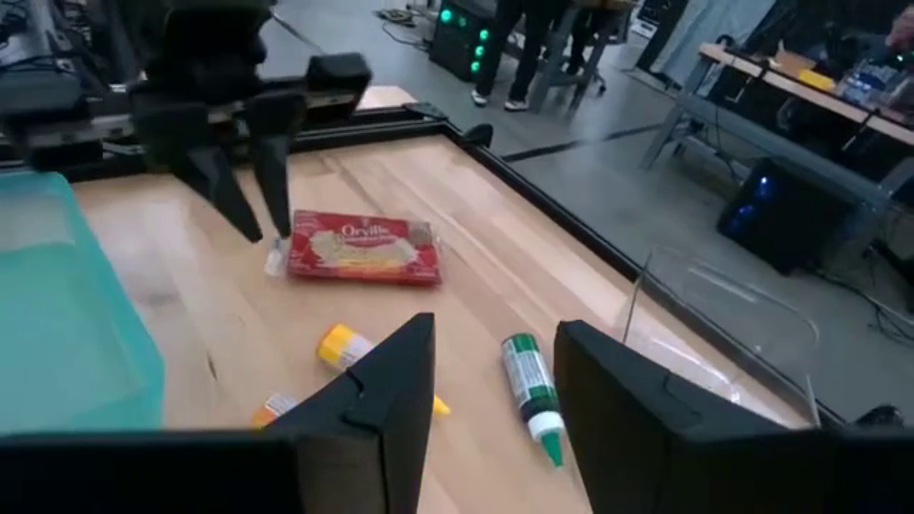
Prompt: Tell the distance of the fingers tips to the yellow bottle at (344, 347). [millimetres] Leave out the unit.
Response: 288

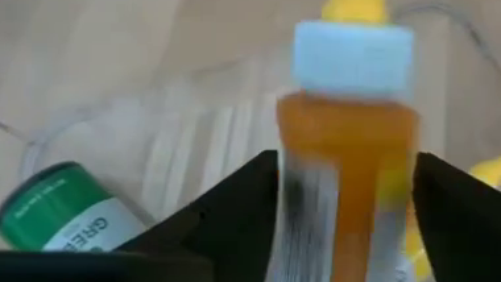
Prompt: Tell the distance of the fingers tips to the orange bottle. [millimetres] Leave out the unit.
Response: 20

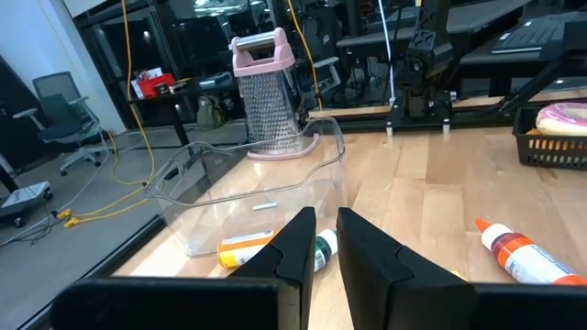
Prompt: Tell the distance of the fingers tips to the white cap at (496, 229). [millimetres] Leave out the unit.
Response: 263

